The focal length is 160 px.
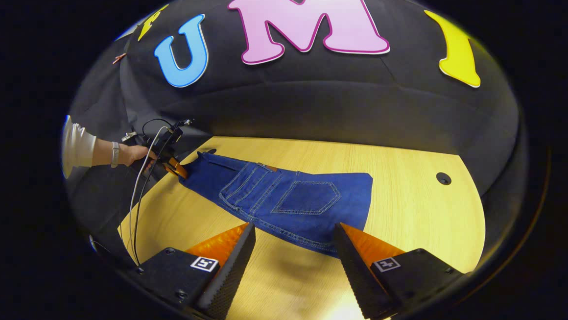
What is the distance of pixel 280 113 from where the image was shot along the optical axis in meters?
0.49

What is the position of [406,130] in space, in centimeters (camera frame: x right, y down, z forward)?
(35.6, -10.1, 34.8)

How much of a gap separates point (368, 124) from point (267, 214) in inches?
15.01

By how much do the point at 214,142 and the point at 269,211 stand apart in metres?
0.58

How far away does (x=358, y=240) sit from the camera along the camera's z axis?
10.2cm

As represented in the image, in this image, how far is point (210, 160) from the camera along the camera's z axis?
51.4cm

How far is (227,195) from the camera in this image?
333 mm

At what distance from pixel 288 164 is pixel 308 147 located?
107mm

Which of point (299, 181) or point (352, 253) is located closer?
point (352, 253)

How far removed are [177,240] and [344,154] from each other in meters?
0.56

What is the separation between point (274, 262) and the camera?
0.23 m

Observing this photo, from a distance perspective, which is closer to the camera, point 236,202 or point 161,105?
point 236,202

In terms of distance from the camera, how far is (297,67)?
335 millimetres

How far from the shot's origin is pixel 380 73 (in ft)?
0.87

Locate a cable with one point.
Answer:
(131, 205)

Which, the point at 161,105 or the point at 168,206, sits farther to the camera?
the point at 161,105

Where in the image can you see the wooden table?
(415, 226)

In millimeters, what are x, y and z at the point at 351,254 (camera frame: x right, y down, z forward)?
(47, 76, 84)

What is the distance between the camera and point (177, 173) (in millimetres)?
458
